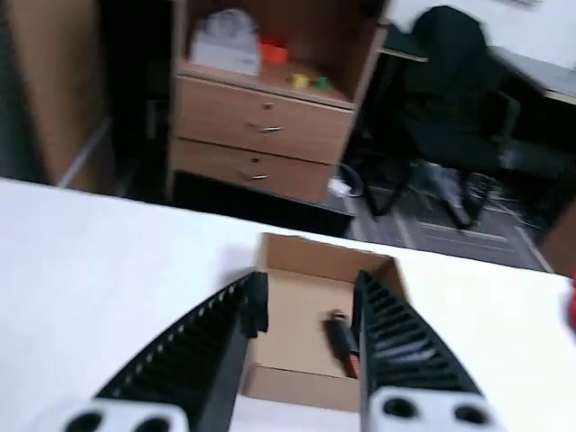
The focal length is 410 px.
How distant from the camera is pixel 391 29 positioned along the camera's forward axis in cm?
164.4

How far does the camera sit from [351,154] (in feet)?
7.408

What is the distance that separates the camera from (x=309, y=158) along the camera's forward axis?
1296 mm

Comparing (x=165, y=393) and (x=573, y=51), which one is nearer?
(x=165, y=393)

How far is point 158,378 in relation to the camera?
8.5 centimetres

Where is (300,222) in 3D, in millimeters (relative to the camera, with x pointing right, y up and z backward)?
(35, -21, -1224)

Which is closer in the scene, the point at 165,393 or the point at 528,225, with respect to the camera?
the point at 165,393

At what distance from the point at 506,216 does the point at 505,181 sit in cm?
41.5

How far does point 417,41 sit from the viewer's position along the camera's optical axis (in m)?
1.840

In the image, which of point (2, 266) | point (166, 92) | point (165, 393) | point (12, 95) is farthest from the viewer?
point (166, 92)

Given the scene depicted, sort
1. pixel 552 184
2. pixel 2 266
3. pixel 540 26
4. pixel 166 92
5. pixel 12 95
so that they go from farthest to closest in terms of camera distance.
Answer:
pixel 552 184, pixel 540 26, pixel 166 92, pixel 12 95, pixel 2 266

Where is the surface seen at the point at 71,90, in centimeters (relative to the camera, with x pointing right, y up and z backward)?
(-61.4, 35.5, -115.4)

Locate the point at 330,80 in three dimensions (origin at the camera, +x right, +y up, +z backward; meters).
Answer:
(0.135, 0.434, -1.304)

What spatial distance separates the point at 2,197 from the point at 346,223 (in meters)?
0.919

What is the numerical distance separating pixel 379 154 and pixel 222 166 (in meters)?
1.244

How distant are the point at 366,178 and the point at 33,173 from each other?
1.487 metres

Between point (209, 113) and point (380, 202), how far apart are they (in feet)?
3.490

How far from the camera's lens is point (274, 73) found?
1.227m

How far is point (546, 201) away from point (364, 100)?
118.7 centimetres

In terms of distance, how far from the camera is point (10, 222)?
419 mm

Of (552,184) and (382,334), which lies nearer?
(382,334)

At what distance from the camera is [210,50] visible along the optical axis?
1134 mm

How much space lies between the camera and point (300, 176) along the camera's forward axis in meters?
1.343
